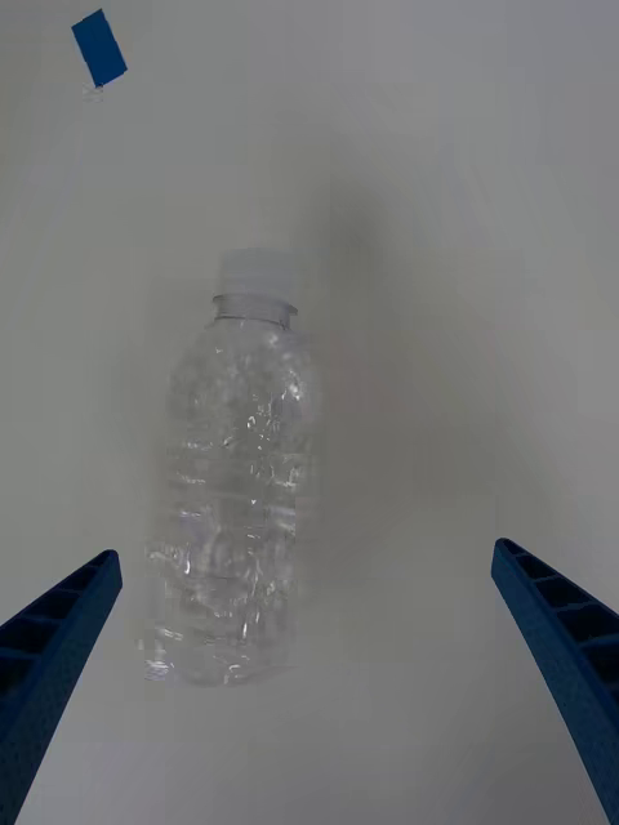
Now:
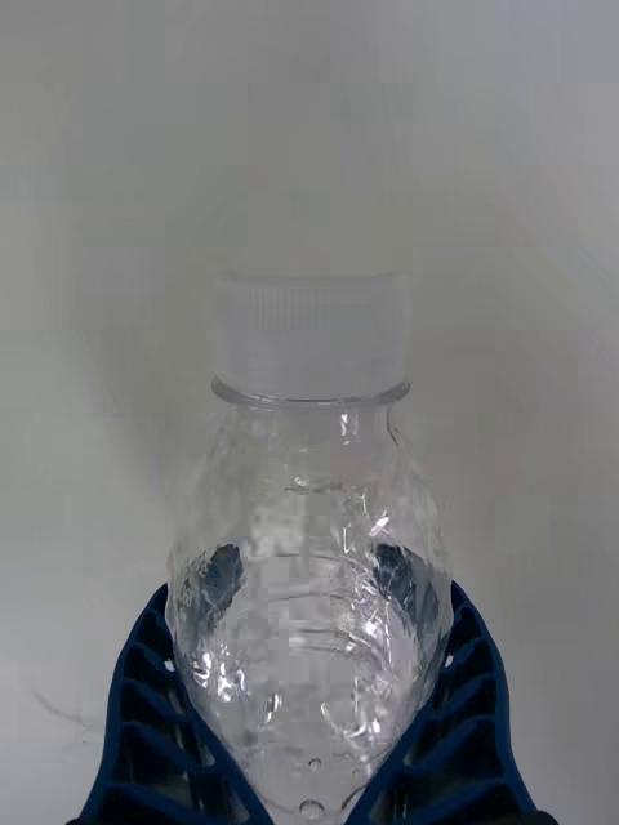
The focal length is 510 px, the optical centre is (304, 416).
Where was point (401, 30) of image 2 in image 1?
[271, 116]
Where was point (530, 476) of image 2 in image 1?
[390, 398]
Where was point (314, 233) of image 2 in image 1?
[224, 245]
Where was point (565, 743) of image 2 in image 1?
[450, 624]
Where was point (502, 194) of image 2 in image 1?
[345, 205]
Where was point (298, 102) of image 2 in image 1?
[210, 165]
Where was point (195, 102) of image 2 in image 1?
[145, 173]
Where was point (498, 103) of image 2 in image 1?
[336, 151]
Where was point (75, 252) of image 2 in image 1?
[69, 275]
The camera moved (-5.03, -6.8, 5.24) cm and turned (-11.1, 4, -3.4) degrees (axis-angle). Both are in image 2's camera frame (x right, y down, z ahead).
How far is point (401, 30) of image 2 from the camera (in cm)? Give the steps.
Same point in image 1: (271, 116)
Lens distortion: too large to triangulate
Depth ≈ 15.0 cm
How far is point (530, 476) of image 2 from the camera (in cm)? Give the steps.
Same point in image 1: (390, 398)
Lens distortion: small
Without the rotation = (390, 398) rotated by (11.1, -4, 3.4) degrees = (359, 302)
Shift in y = 302 − 476 = -174 px
Pixels from centre = 302 − 416 = -114 px
Depth = (focal length × move down − pixels from centre × move ahead) / shift = (510 × (-6.8) − (-114) × 5.24) / (-174) = (-3468 − (-597.36)) / (-174) = -2870.64 / (-174) = 16.5 cm
